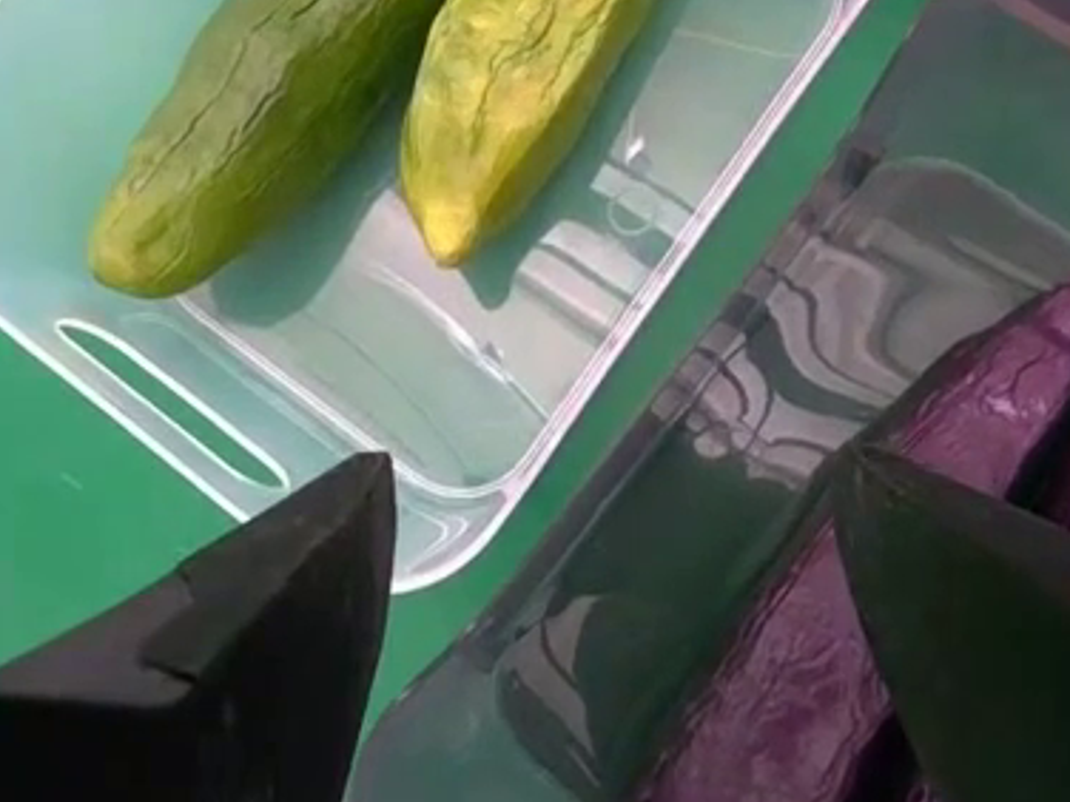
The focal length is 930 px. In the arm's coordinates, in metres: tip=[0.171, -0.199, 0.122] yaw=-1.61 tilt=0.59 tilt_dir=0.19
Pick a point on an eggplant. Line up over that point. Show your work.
Eggplant: pixel (747, 789)
Where the gripper would land: (629, 516)
Offset right in the image ≈ 0.022 m
Offset up in the image ≈ -0.050 m
Image right, in the arm's axes = (cos(yaw), sin(yaw)) = (cos(-1.61), sin(-1.61)) = (-0.039, -0.999)
Image up, in the arm's axes = (-sin(yaw), cos(yaw)) = (0.999, -0.039)
Move = offset right × image right + offset up × image up = 0.022 × (-0.039, -0.999) + (-0.050) × (0.999, -0.039) = (-0.051, -0.020) m
Goal = tip + move = (0.171, -0.199) + (-0.051, -0.020) = (0.120, -0.219) m
Distance to move = √((-0.051)² + (-0.020)²) = 0.055 m
Lined up already (within 0.02 m)? 0.055 ≥ 0.02, so no
